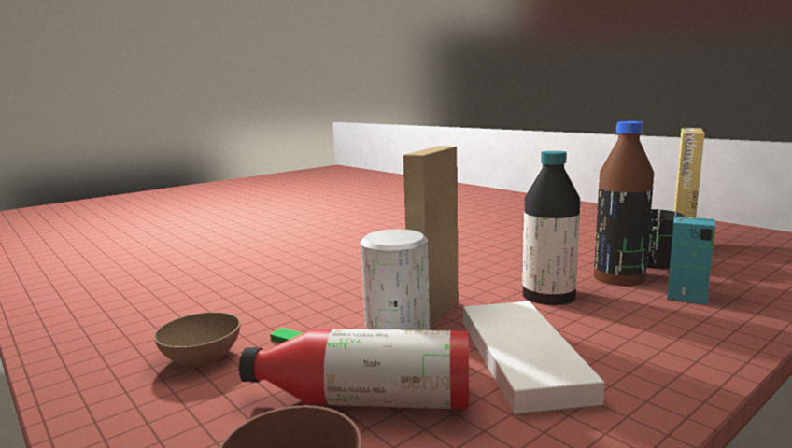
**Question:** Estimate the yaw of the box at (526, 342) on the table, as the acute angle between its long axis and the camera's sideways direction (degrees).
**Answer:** 83

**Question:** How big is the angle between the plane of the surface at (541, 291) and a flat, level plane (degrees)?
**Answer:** 89

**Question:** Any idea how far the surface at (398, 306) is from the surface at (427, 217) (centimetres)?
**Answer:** 11.2

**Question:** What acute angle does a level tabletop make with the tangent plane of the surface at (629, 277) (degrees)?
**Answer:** 89

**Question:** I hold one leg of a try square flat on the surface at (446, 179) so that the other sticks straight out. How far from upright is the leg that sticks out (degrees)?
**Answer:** 90

